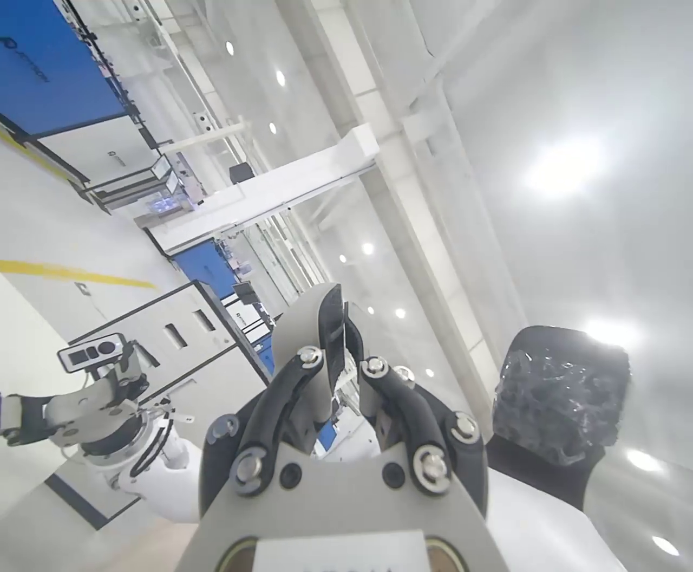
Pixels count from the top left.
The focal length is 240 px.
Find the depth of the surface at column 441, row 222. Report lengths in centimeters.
352.8cm
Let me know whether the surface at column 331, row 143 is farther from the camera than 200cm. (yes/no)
yes
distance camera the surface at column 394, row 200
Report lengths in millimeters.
3372mm
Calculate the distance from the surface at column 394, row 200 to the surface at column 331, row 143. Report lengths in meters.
1.264m
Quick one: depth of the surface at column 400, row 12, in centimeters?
269.6cm
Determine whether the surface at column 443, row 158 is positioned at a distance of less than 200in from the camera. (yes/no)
yes
